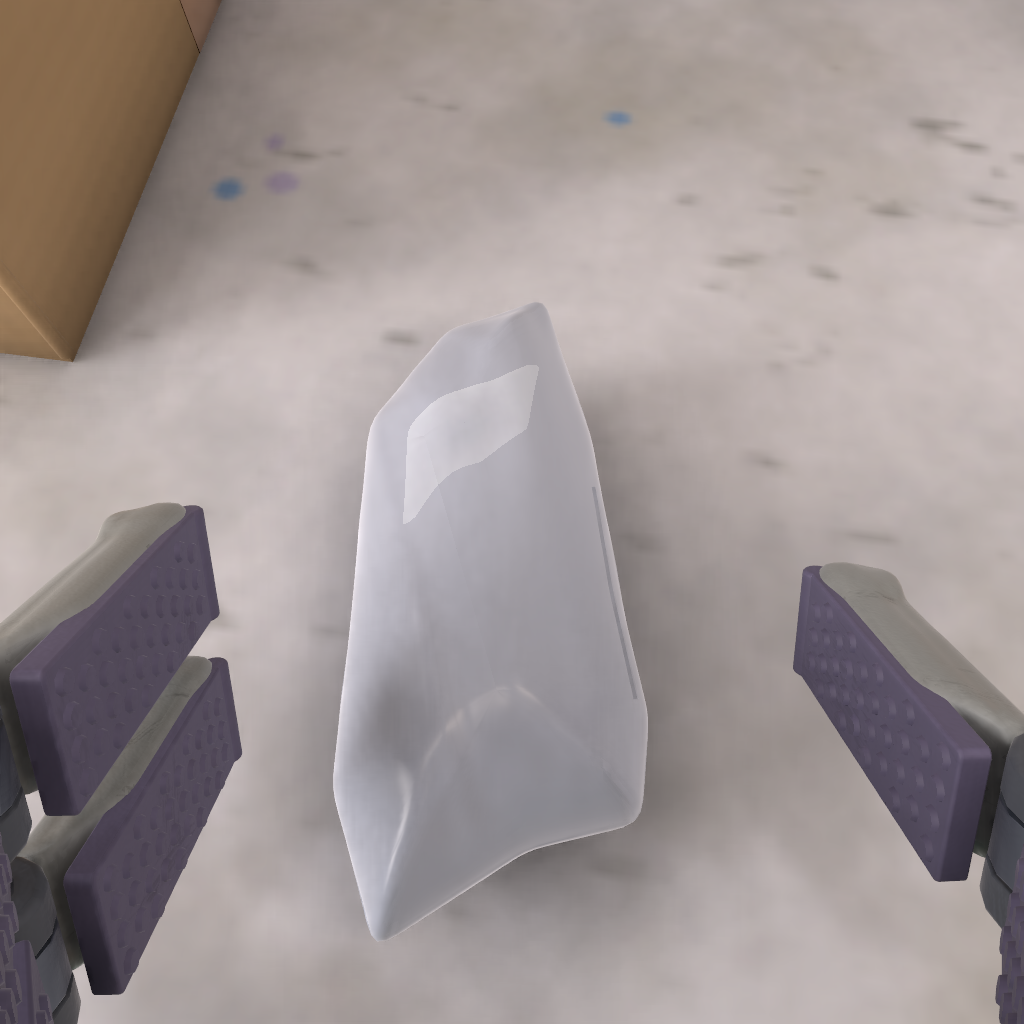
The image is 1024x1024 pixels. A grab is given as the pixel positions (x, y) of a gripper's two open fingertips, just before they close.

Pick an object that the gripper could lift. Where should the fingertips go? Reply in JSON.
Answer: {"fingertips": [[298, 617], [661, 563]]}

